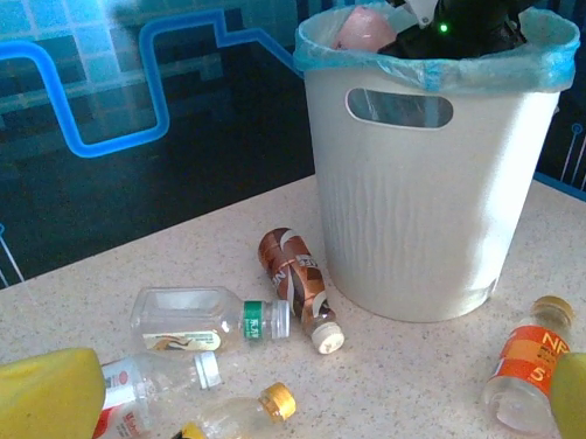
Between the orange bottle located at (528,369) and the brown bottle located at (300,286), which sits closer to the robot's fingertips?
The orange bottle
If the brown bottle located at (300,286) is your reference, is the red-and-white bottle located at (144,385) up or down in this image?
Down
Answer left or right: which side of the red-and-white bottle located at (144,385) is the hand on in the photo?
Right
